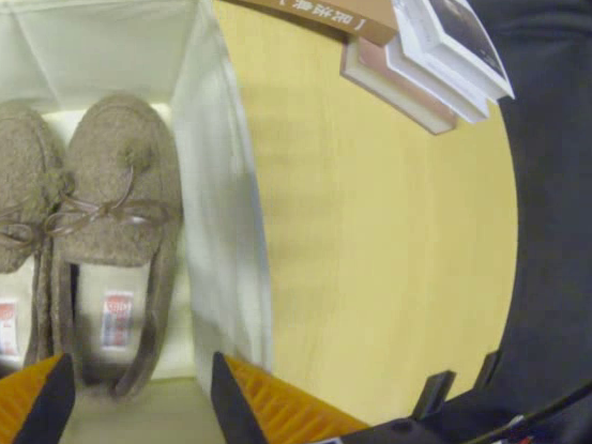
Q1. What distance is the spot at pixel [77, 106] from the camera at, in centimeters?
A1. 21.9

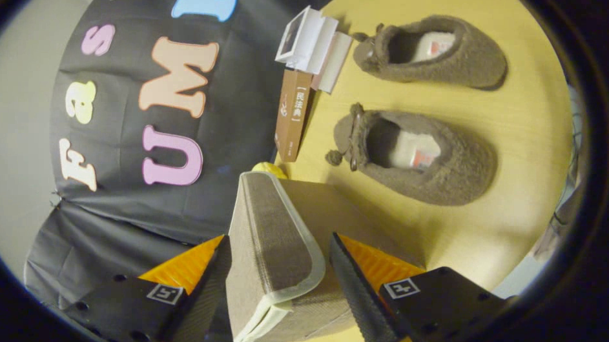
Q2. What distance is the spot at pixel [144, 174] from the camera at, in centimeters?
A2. 79.7

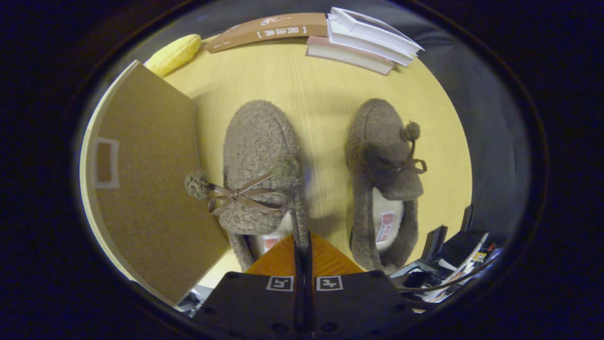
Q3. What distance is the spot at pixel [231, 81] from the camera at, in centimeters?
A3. 19.3

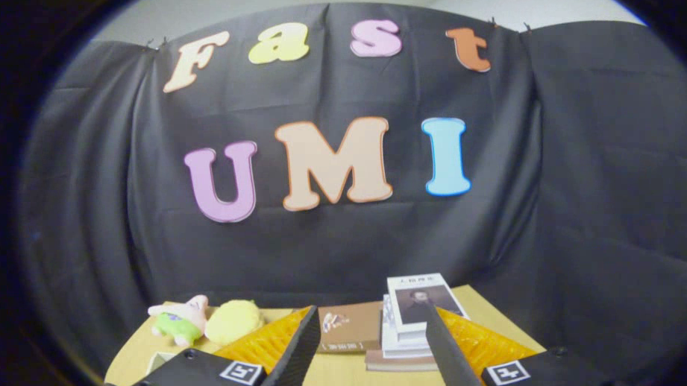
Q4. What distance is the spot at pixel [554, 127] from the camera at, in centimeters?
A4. 68.8

